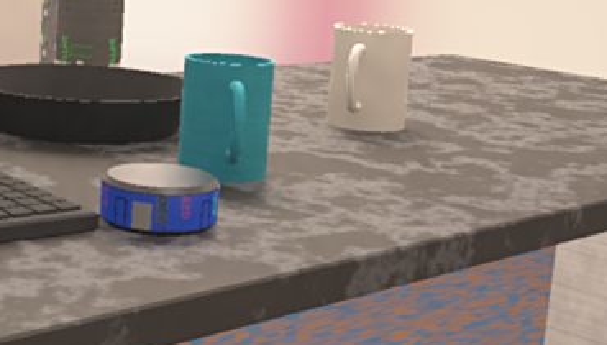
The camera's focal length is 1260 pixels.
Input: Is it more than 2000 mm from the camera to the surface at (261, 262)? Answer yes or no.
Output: no
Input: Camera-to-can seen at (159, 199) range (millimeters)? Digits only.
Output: 857
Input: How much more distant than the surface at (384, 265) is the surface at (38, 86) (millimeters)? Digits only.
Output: 434
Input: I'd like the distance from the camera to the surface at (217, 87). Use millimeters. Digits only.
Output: 1031
